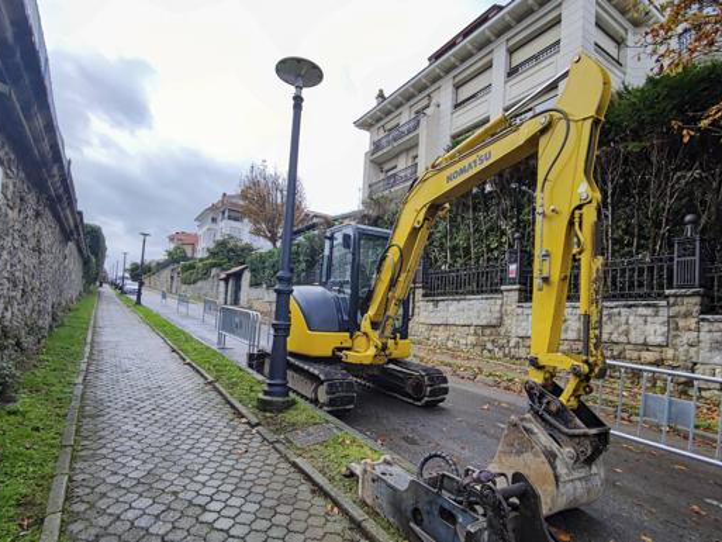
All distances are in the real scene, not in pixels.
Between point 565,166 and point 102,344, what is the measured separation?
11294 millimetres

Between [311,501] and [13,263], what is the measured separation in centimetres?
503

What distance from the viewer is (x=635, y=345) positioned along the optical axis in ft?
26.7

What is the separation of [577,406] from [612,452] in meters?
2.50

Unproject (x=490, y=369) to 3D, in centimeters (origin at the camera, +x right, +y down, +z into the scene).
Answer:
(295, 224, 967)

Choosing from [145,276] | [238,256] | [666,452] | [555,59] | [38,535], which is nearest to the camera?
[38,535]

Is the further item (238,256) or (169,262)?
(169,262)

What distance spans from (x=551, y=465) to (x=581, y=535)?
0.67 metres

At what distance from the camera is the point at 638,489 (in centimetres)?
388

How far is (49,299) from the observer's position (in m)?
9.82

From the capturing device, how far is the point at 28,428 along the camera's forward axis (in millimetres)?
4268

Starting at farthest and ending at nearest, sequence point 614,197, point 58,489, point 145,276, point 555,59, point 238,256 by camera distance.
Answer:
point 145,276
point 238,256
point 555,59
point 614,197
point 58,489

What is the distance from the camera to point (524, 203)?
1169 cm

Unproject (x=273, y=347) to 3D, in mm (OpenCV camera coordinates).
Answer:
(-1093, 956, 5416)

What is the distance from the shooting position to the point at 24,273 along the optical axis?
6461mm

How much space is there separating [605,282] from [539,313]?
675cm

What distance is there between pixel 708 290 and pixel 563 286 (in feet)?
20.0

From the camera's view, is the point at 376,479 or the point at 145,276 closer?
the point at 376,479

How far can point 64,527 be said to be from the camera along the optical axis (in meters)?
2.77

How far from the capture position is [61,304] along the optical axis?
12950mm

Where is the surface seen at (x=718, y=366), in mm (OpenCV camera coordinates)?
(5905, 1579, 6918)

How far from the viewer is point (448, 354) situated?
38.9 feet

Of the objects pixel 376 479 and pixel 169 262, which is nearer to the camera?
pixel 376 479
